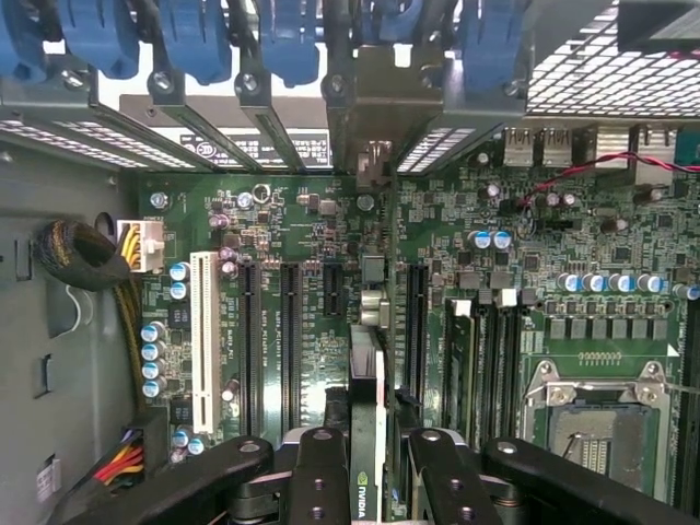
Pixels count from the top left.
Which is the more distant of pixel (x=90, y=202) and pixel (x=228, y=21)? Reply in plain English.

It's pixel (x=90, y=202).

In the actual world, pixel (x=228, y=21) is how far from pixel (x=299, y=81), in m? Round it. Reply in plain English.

About 0.02m apart.

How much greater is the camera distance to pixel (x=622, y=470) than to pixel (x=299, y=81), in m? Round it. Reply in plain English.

by 0.12m

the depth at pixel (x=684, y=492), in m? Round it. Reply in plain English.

It's roughly 0.22m from the lens.

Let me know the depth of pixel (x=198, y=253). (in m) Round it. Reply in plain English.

Depth: 0.20m.

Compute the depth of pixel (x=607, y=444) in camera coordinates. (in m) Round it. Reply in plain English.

Maybe 0.22m.

